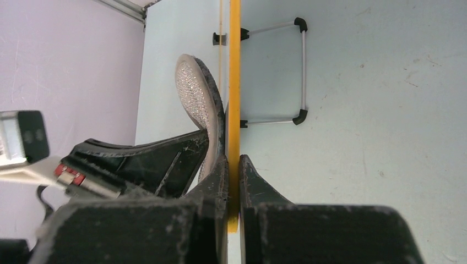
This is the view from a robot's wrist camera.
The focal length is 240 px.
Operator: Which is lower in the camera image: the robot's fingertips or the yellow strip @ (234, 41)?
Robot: the robot's fingertips
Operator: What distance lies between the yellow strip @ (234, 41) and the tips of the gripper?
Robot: 0.070 m
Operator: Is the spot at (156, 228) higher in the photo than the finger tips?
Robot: no
